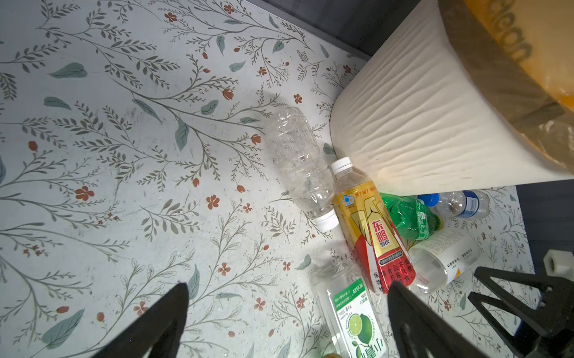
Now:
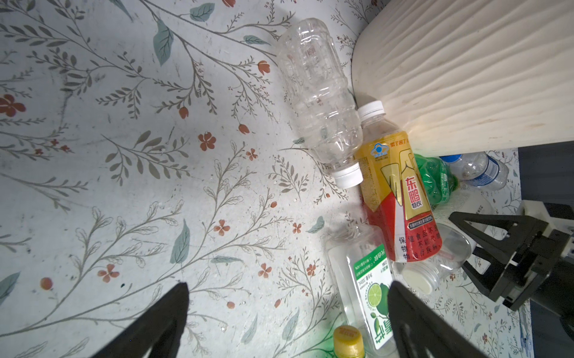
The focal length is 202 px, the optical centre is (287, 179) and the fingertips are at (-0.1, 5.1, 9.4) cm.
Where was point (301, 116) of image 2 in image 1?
[286, 174]
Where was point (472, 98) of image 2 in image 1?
[414, 158]
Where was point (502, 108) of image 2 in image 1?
[437, 166]
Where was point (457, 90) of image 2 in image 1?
[403, 152]
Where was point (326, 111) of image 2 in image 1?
[302, 173]
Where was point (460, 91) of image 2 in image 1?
[404, 153]
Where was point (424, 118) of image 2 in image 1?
[386, 170]
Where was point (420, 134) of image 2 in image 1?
[388, 180]
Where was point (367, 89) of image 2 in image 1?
[342, 145]
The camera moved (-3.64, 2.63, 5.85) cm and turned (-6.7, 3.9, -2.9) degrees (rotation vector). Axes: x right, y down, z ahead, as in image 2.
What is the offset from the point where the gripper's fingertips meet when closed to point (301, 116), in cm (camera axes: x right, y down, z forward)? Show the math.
Match in image 1: (286, 174)
Lens distortion: small, but non-square pixels can throw off triangulation
Depth ≈ 22.1 cm
Right of the camera ≈ 1.5 cm
Down from the camera ≈ -6.4 cm
From the fingertips = (right, down, depth) − fingertips = (1.5, -6.4, 22.1) − (-0.1, 5.1, 9.4) = (1.6, -11.5, 12.7) cm
Is that point where the fingertips would close? no
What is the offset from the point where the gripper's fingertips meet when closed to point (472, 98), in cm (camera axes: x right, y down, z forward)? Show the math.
Match in image 1: (414, 158)
Lens distortion: small
Without the rotation = (414, 158) rotated by (6.7, -3.9, 2.9) degrees = (399, 141)
Disparity in x = 399 − 472 = -73 px
Pixels from centre = 399 − 287 = 112 px
Depth = (focal length × move right − pixels from centre × move ahead) ÷ disparity = (202 × (-3.64) − 112 × 5.85) ÷ (-73) = (-735.28 − 655.2) ÷ (-73) = -1390.48 ÷ (-73) = 19.0 cm
Right of the camera ≈ 17.5 cm
Down from the camera ≈ -7.2 cm
From the fingertips = (right, down, depth) − fingertips = (17.5, -7.2, 19.0) − (-0.1, 5.1, 9.4) = (17.6, -12.3, 9.6) cm
Is that point where the fingertips would close? no
